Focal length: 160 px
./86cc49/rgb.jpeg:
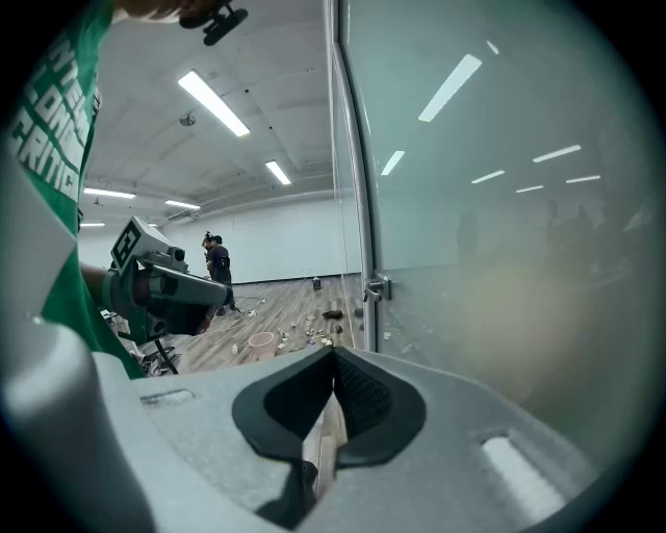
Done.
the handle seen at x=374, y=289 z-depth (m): 0.5
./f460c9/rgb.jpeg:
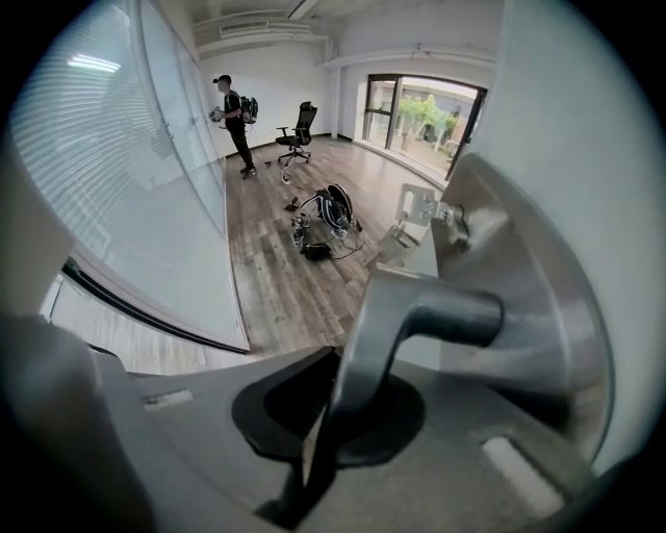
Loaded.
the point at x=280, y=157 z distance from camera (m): 2.6
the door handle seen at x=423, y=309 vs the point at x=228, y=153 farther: point at x=228, y=153
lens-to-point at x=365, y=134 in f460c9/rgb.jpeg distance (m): 3.3
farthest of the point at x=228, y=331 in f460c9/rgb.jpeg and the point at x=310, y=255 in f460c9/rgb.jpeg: point at x=310, y=255 in f460c9/rgb.jpeg
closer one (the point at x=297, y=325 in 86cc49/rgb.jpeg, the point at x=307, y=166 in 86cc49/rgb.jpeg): point at x=297, y=325 in 86cc49/rgb.jpeg
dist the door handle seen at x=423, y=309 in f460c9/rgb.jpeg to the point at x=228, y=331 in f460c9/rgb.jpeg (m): 1.0
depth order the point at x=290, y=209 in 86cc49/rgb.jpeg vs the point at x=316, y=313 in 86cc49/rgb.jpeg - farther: point at x=290, y=209 in 86cc49/rgb.jpeg
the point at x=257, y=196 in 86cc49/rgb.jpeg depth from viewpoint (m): 4.4
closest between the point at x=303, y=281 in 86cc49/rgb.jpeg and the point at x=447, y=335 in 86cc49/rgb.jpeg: point at x=447, y=335 in 86cc49/rgb.jpeg
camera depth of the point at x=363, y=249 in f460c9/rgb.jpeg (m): 1.4
